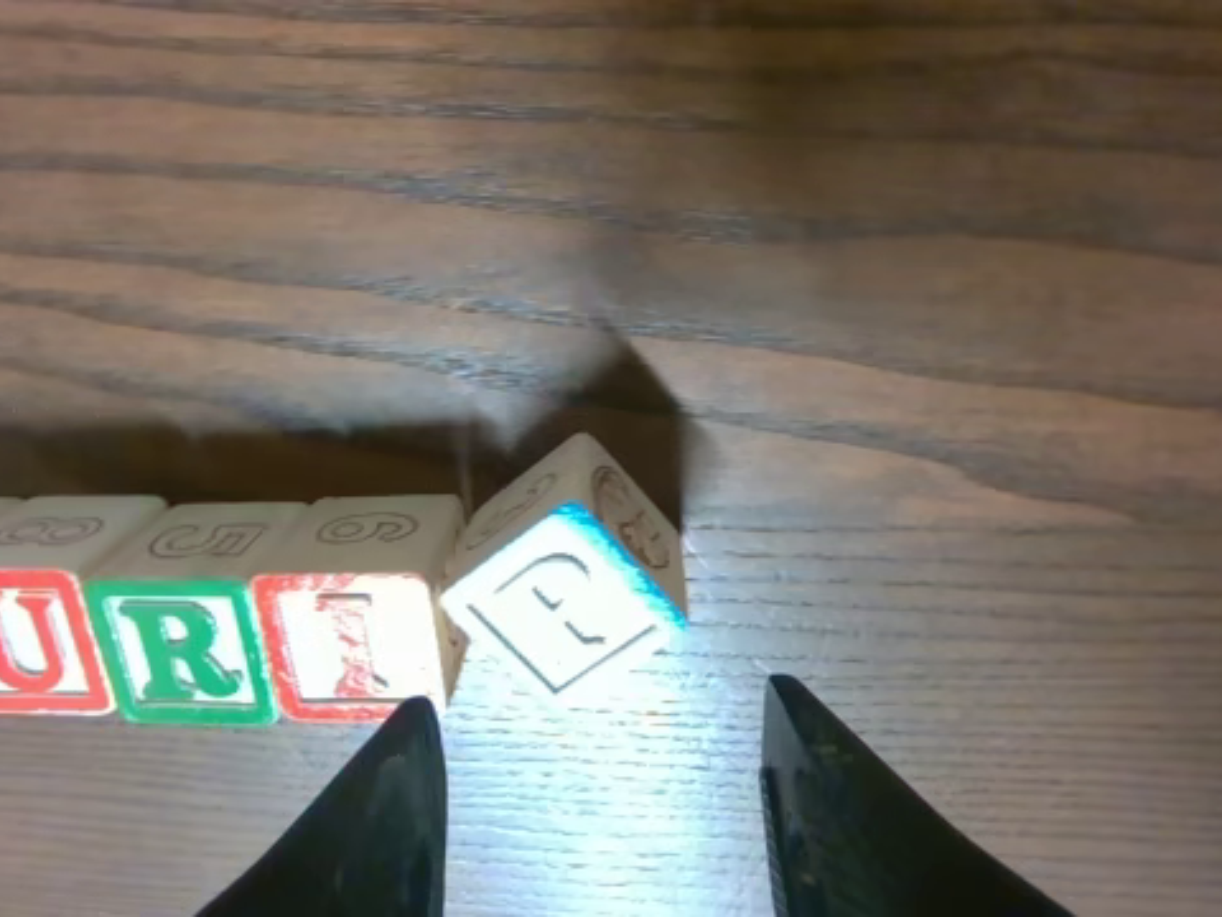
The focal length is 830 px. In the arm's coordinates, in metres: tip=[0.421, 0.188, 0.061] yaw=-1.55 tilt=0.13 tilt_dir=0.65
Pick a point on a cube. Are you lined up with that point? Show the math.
Cube: at (568, 561)
Spot straight below the gripper: (598, 598)
Offset right in the picture ~ -0.005 m
Offset up in the picture ~ 0.007 m
Picture right, in the arm's axes = (cos(yaw), sin(yaw)) = (cos(-1.55), sin(-1.55)) = (0.021, -1.000)
Picture up, in the arm's axes = (-sin(yaw), cos(yaw)) = (1.000, 0.021)
Move = offset right * picture right + offset up * picture up = -0.005 * (0.021, -1.000) + 0.007 * (1.000, 0.021) = (0.007, 0.005) m
Target = tip + move = (0.421, 0.188) + (0.007, 0.005) = (0.428, 0.193) m
Length of the move = sqrt(0.007**2 + 0.005**2) = 0.009 m
Lined up (within 0.02 m)? 0.009 < 0.02, so yes
